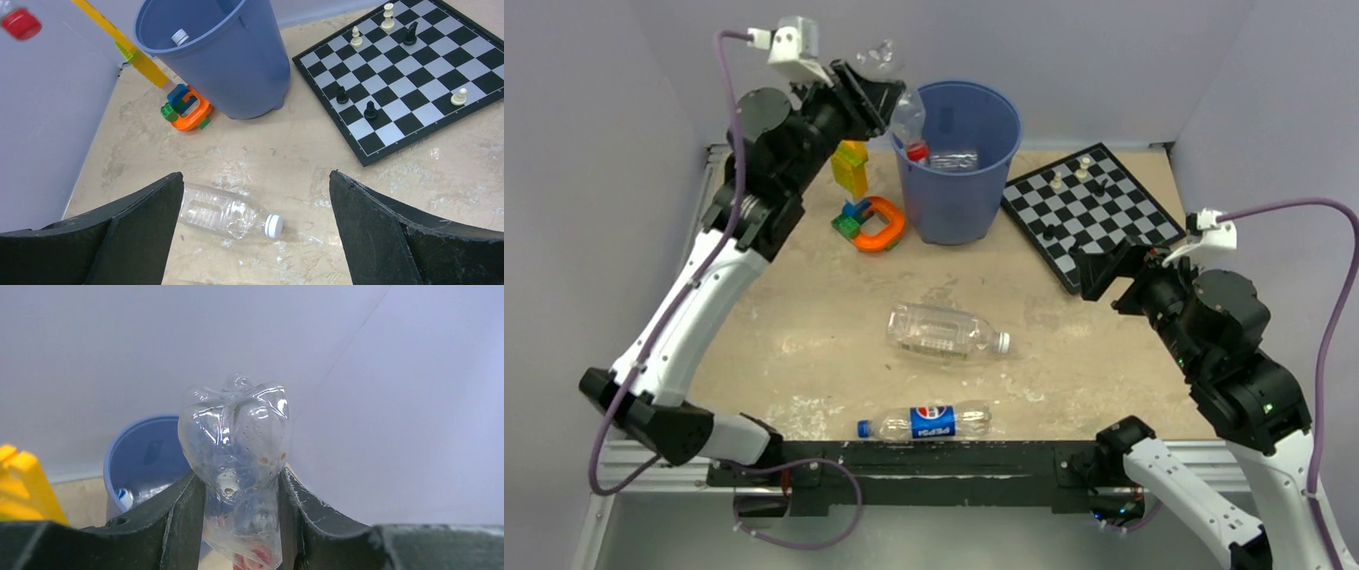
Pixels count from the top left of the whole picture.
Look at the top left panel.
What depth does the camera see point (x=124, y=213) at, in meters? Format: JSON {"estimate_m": 0.084}
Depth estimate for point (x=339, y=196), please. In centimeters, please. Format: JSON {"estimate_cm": 13.2}
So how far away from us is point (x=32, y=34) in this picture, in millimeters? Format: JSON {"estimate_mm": 262}
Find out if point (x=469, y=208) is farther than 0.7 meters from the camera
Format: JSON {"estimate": false}
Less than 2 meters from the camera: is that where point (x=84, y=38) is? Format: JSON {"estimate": true}
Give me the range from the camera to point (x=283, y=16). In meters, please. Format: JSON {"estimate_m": 0.689}
